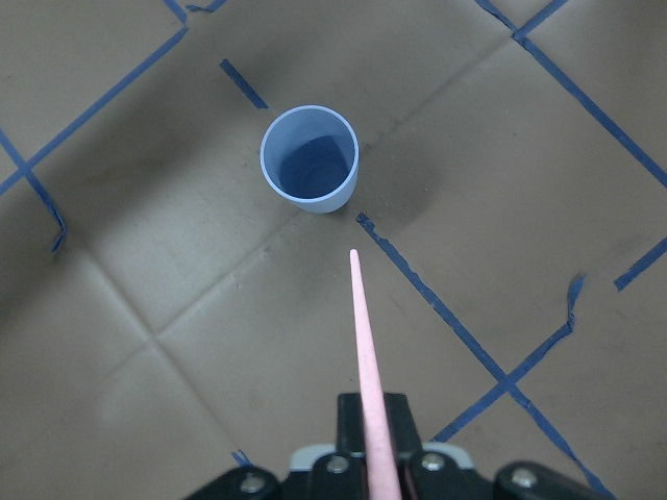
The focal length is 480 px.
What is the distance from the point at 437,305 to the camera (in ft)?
1.52

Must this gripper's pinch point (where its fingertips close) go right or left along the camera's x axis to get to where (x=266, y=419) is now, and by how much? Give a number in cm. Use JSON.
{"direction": "left", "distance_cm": 7.9}

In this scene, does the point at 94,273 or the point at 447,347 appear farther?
the point at 94,273

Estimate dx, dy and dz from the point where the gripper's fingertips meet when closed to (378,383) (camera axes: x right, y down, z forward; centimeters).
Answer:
(0.3, -1.3, 0.3)

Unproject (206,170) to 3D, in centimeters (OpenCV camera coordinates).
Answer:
(-13.4, -8.3, 50.5)

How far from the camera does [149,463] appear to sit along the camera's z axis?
0.47 m

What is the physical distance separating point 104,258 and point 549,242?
0.45m

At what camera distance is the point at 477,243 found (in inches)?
18.29

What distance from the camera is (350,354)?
46.6 cm

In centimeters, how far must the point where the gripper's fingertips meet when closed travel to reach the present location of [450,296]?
31.7

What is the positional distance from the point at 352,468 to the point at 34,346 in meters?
0.51

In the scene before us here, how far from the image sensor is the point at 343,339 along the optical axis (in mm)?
468

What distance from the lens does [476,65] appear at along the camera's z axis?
48.6 cm

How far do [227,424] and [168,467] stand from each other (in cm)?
7.2

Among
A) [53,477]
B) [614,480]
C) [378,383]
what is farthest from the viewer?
[53,477]

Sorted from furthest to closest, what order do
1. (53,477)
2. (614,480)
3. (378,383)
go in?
1. (53,477)
2. (614,480)
3. (378,383)

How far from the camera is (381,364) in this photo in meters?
0.46

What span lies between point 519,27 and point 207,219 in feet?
1.21

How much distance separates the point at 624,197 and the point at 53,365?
588 mm

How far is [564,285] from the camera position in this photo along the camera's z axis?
45.1 cm

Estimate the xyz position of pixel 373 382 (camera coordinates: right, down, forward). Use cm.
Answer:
(1.3, 4.5, 16.3)

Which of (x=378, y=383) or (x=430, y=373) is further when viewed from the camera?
(x=430, y=373)

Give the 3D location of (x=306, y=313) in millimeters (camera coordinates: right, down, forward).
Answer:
(-28, 62, 475)

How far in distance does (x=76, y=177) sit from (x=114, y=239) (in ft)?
0.27

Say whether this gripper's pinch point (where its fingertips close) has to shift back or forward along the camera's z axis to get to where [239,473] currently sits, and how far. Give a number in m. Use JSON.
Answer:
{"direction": "back", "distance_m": 0.053}

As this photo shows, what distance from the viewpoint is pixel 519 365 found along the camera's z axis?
44.8 cm
